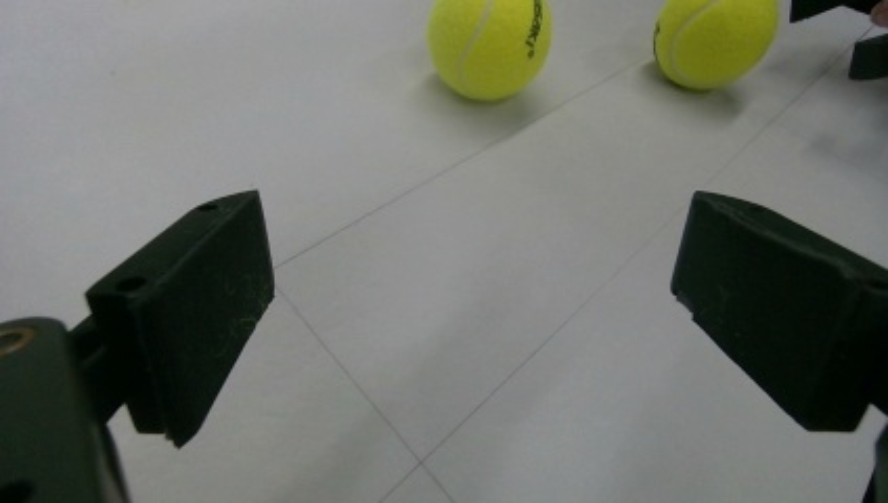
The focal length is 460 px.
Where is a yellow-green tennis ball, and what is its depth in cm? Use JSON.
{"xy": [489, 34], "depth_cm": 22.0}
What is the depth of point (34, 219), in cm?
18.2
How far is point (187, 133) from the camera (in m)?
0.22
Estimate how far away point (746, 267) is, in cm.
7.7
